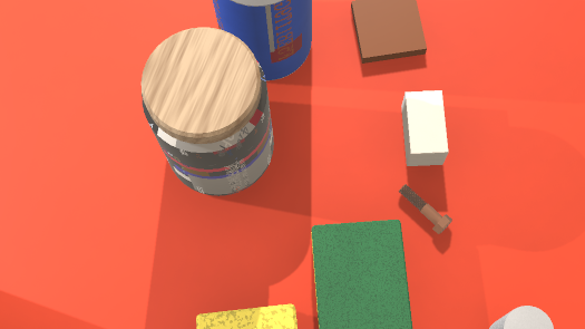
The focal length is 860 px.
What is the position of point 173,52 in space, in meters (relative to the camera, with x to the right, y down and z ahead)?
(-0.070, -0.066, 0.508)

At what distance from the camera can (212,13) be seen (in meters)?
0.650

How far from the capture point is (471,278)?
0.585 metres

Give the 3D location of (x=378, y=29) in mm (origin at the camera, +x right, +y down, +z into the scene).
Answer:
(63, -99, 632)

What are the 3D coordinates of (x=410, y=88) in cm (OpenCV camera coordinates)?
(8.6, -5.5, 62.8)

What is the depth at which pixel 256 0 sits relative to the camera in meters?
0.518

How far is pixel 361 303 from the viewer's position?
1.801 feet

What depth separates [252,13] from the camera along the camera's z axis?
1.737 feet

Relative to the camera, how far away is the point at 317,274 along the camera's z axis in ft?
1.822

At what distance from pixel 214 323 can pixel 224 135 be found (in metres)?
0.129

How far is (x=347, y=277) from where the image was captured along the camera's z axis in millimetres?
554

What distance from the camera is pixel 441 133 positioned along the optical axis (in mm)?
587

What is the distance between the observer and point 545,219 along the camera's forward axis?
23.46 inches
